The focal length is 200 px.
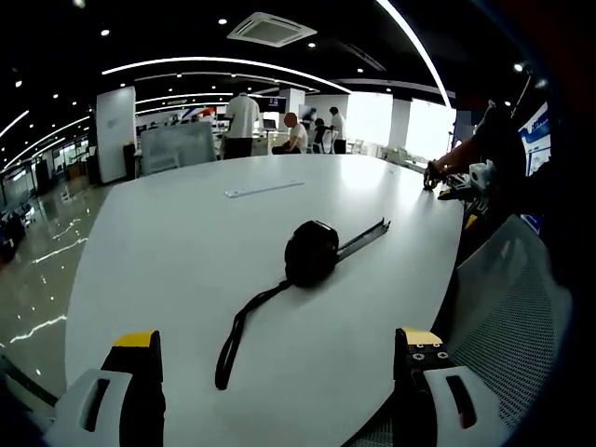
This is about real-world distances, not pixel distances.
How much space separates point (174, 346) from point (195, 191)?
21.32 inches

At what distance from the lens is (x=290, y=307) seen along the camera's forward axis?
252 millimetres

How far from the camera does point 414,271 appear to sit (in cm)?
32.3

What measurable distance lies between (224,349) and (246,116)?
3122mm

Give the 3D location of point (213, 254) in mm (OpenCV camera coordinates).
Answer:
(-130, 31, 334)

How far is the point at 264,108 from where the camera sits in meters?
3.677

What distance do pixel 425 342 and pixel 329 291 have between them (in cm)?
20.6

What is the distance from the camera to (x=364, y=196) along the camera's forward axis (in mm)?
657

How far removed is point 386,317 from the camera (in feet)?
0.784

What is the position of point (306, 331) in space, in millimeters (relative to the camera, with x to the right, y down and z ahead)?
(24, 114, 222)

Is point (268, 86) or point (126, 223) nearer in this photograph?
point (126, 223)

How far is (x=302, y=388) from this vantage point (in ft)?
0.521

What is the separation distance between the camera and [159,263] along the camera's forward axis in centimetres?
30.0

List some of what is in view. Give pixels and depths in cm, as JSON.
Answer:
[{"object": "tape measure", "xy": [312, 252], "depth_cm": 26.2}, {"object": "table", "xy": [205, 251], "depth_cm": 33.8}]

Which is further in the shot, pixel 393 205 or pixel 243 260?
pixel 393 205

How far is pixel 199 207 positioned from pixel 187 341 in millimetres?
388

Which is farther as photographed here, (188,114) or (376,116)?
(188,114)

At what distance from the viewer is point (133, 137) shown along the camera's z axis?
330.3 cm
